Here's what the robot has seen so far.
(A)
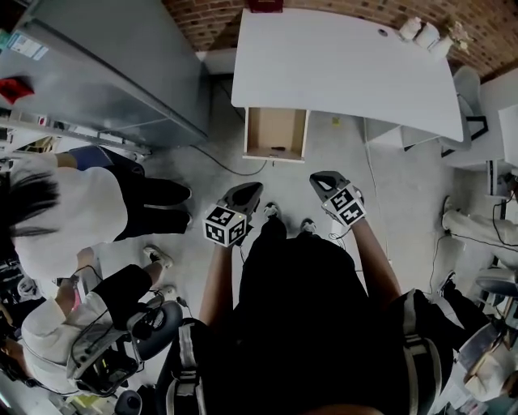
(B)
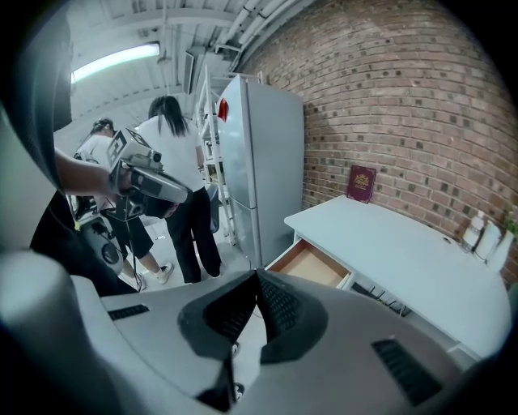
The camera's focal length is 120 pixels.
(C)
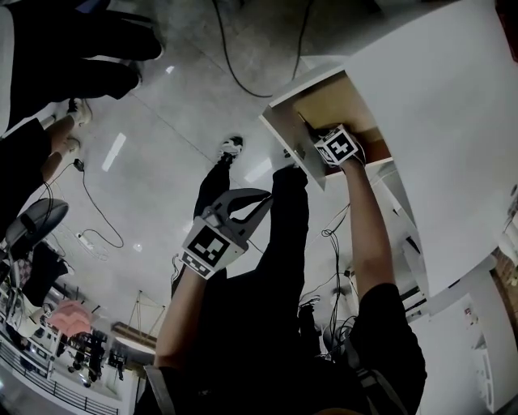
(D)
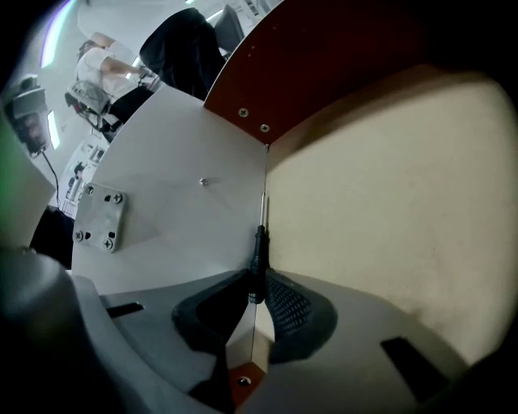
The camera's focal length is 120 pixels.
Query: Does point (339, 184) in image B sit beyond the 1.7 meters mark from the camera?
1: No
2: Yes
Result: 1
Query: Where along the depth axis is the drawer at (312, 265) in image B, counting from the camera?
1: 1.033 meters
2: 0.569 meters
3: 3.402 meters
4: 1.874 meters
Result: 2
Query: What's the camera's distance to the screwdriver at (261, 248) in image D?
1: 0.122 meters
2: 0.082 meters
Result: 1
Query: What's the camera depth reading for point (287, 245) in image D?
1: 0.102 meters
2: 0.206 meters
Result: 1
